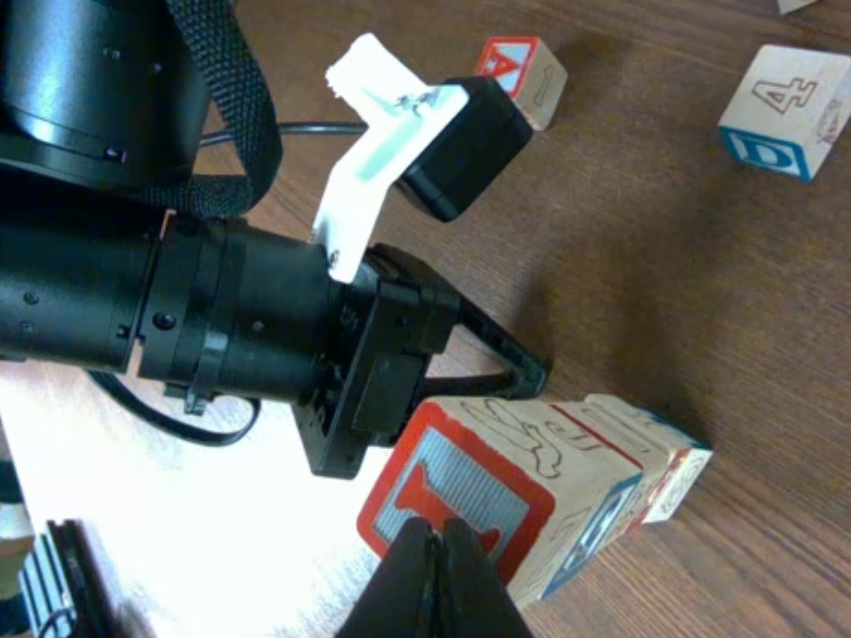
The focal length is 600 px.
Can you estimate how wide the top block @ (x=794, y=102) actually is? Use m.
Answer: 0.039
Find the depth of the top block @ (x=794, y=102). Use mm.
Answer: 194
